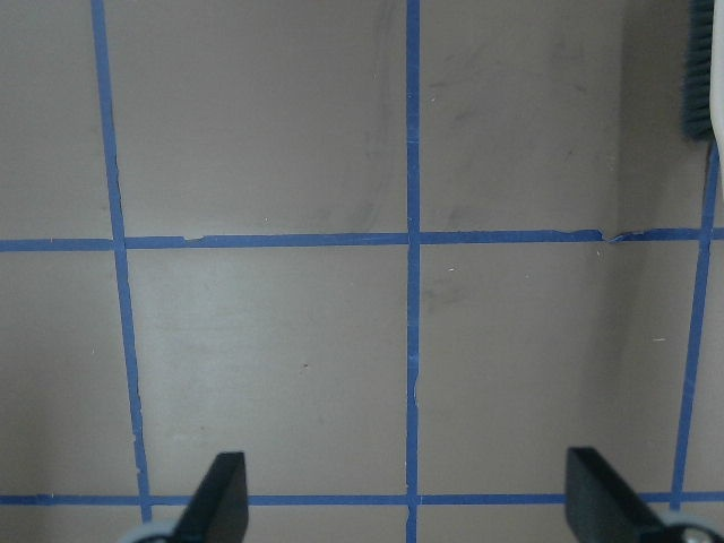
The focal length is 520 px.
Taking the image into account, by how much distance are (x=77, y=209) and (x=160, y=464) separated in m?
0.24

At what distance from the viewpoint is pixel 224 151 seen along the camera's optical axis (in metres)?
0.42

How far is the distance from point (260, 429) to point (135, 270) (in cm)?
17.6

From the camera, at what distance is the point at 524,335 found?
44.5 centimetres

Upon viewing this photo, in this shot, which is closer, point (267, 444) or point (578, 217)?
point (578, 217)

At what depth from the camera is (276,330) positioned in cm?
44.9

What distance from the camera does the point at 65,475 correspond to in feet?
1.57

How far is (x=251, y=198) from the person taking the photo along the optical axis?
1.402 ft

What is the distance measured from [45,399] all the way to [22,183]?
0.627 feet

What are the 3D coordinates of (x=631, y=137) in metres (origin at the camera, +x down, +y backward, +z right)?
(-0.103, -0.412, 0.208)

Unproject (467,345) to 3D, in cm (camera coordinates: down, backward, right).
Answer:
(6.7, -44.8, 8.5)

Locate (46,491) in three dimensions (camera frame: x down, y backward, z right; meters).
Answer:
(0.209, -0.484, -0.300)

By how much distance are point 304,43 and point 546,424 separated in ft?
1.24

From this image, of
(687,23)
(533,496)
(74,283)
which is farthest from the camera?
(533,496)

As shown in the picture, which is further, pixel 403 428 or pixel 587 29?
pixel 403 428

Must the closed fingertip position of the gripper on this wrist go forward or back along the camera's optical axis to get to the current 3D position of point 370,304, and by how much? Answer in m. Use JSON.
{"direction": "forward", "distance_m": 0.283}

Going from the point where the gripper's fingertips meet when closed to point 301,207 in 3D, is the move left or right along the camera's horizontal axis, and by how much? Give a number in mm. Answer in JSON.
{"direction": "left", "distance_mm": 66}

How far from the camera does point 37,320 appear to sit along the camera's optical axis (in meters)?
0.45

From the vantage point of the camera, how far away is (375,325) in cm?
44.6

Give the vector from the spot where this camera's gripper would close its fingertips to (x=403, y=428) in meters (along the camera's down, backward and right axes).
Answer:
(0.082, -0.304, 0.020)

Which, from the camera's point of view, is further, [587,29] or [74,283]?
[74,283]

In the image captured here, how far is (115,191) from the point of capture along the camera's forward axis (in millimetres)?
428

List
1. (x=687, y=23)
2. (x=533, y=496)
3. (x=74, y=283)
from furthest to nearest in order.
(x=533, y=496) → (x=74, y=283) → (x=687, y=23)

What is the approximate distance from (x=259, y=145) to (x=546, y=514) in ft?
1.35

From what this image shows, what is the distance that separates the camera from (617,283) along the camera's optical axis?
1.426ft

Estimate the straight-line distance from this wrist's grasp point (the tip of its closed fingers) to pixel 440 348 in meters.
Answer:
0.29

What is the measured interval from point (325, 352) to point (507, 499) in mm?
215
